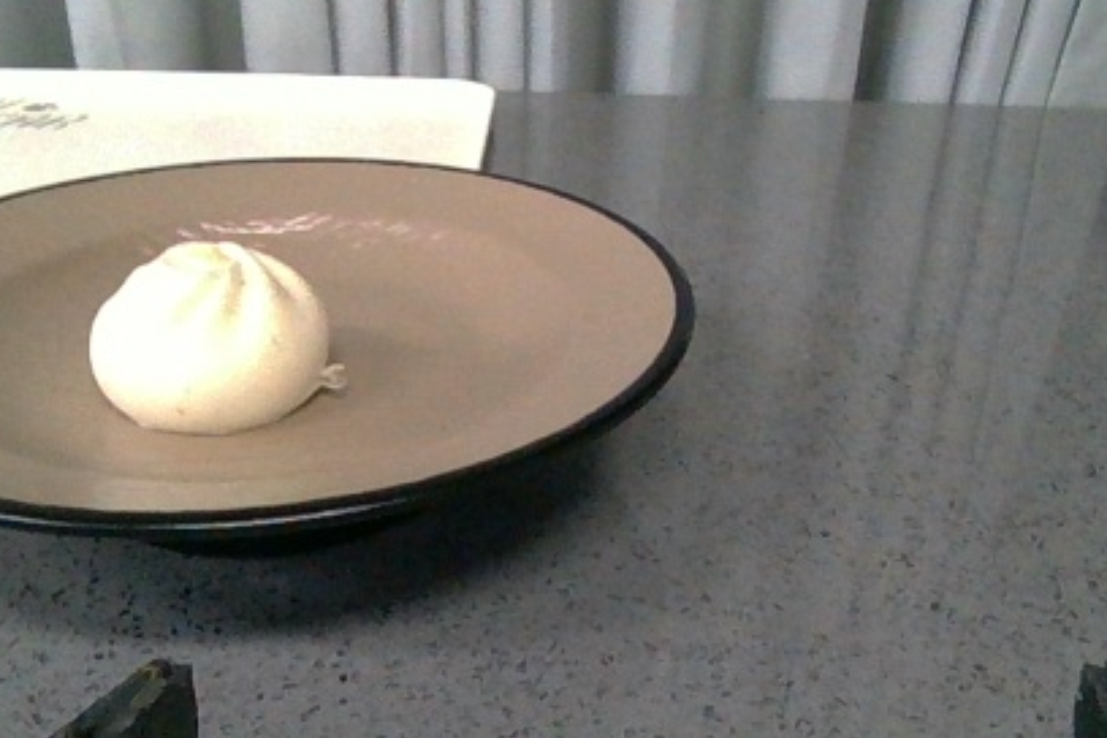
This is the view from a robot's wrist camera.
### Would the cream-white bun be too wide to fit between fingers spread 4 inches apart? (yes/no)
No.

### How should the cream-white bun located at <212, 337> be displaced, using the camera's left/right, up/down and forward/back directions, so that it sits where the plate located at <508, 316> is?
Right: 2.6 inches, up: 0.5 inches and forward: 2.5 inches.

